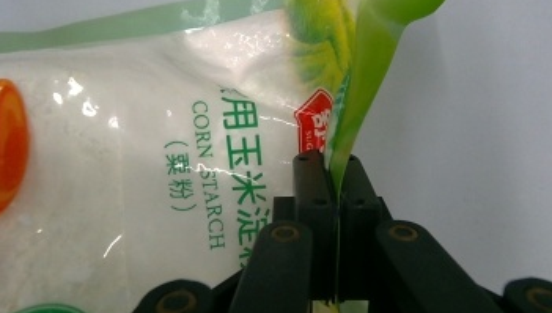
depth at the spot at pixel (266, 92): 9 cm
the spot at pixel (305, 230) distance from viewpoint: 7 cm
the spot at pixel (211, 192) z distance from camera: 11 cm
